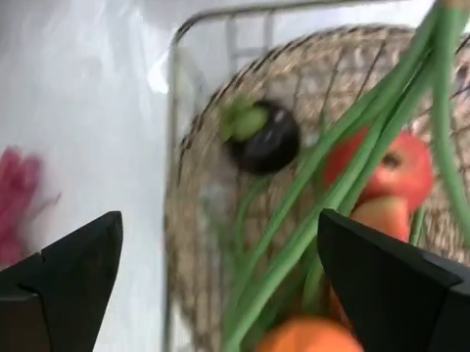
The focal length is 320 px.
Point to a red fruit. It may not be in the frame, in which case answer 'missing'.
(x=394, y=167)
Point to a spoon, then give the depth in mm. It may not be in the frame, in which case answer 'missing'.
missing
